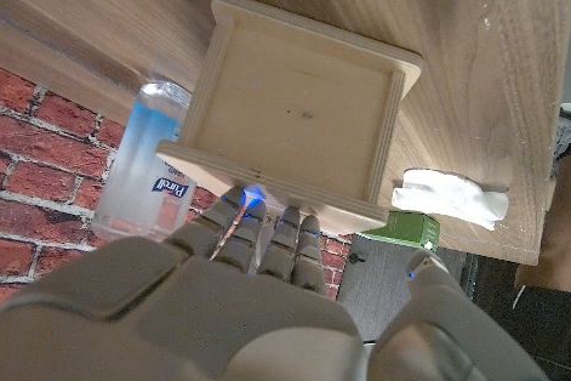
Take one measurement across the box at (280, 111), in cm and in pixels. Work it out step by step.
Real size ≈ 11.1 cm
Endpoints: (198, 84), (388, 148)
Apparent size = √((388 − 198)² + (148 − 84)²) = 200 px
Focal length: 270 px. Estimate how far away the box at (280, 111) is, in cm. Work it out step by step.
Depth = focal length × real size / apparent size = 270 × 11.1 / 200 = 15.0 cm
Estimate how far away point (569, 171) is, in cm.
93.1
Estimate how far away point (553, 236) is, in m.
0.86
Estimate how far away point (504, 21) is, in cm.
14.1
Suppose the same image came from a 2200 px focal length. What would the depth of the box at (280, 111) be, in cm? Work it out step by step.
Depth = focal length × real size / apparent size = 2200 × 11.1 / 200 = 122.1 cm
